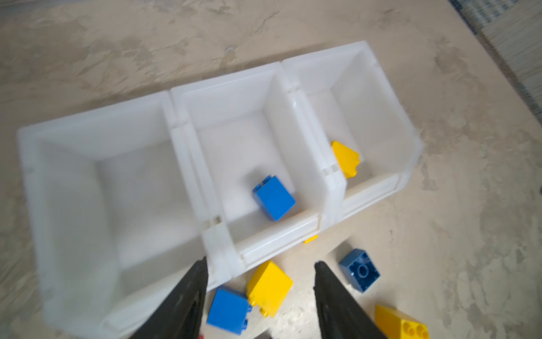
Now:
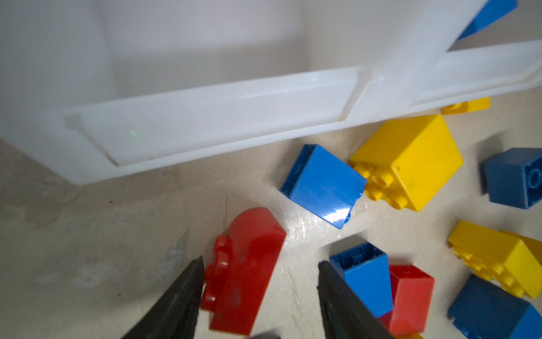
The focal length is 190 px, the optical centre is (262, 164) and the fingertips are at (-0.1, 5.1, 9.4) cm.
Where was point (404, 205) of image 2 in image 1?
[266, 314]
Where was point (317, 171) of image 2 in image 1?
[220, 305]
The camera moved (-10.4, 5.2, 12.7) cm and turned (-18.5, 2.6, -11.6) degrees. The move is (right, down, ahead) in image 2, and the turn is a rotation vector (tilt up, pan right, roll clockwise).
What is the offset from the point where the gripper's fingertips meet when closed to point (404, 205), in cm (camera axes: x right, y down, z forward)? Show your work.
Same point in image 1: (266, 314)
Lens distortion: small
Without the rotation = (266, 314) rotated by (18.5, -2.6, 11.6) degrees = (238, 230)
Parallax in x = 238 − 404 = -166 px
Pixels from centre = 238 − 262 = -24 px
Depth = (focal length × move right − pixels from centre × move ahead) / parallax = (190 × (-10.4) − (-24) × 12.7) / (-166) = (-1976 − (-304.8)) / (-166) = -1671.2 / (-166) = 10.1 cm
Right of the camera = (x − centre x) × depth / focal length = (404 − 262) × 10.1 / 190 = 7.5 cm
Down from the camera = (y − centre y) × depth / focal length = (205 − 164) × 10.1 / 190 = 2.2 cm
Offset = (right, down, depth) − fingertips = (7.5, 2.2, 10.1) − (-0.1, 5.1, 9.4) = (7.6, -2.9, 0.7) cm
Between the fingers? no
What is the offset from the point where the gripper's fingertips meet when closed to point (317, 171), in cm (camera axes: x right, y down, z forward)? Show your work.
Same point in image 1: (220, 305)
Lens distortion: small
Without the rotation = (220, 305) rotated by (18.5, -2.6, 11.6) degrees = (200, 218)
Parallax in x = 200 − 317 = -117 px
Pixels from centre = 200 − 262 = -62 px
Depth = (focal length × move right − pixels from centre × move ahead) / parallax = (190 × (-10.4) − (-62) × 12.7) / (-117) = (-1976 − (-787.4)) / (-117) = -1188.6 / (-117) = 10.2 cm
Right of the camera = (x − centre x) × depth / focal length = (317 − 262) × 10.2 / 190 = 3.0 cm
Down from the camera = (y − centre y) × depth / focal length = (171 − 164) × 10.2 / 190 = 0.4 cm
Offset = (right, down, depth) − fingertips = (3.0, 0.4, 10.2) − (-0.1, 5.1, 9.4) = (3.1, -4.7, 0.8) cm
Between the fingers? no
